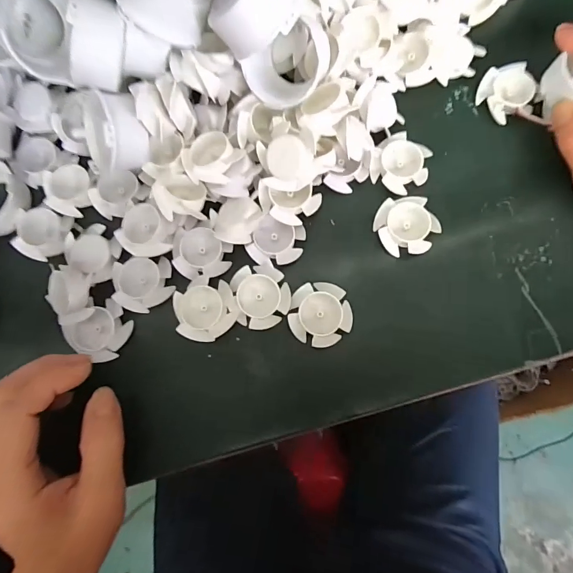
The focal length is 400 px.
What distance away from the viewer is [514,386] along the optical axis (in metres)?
0.81

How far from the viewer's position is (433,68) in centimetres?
27.9

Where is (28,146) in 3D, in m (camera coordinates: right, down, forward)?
(-0.186, -0.102, 0.271)

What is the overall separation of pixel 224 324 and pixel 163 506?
0.34m

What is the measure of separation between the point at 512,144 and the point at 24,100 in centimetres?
35.3

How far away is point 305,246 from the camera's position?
0.906 feet

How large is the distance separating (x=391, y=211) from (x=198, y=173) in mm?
131

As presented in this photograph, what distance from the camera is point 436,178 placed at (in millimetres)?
281

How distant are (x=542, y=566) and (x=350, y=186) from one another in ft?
3.50

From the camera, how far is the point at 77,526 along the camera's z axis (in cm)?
20.4

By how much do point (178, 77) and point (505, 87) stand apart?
0.23 m

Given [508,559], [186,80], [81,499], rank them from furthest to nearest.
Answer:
[508,559], [186,80], [81,499]

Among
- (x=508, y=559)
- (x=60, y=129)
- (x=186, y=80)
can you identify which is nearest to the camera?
(x=186, y=80)

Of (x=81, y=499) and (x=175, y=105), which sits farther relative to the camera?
(x=175, y=105)

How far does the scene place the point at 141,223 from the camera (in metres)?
0.26

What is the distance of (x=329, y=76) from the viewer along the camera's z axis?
0.25 m

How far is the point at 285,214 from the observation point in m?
0.26

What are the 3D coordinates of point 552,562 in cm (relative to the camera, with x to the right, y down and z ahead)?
(57.5, 59.3, 93.1)

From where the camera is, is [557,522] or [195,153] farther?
[557,522]

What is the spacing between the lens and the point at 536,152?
0.28 metres

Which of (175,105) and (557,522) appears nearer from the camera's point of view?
(175,105)

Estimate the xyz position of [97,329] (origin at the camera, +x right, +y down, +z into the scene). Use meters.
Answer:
(-0.123, 0.027, 0.256)
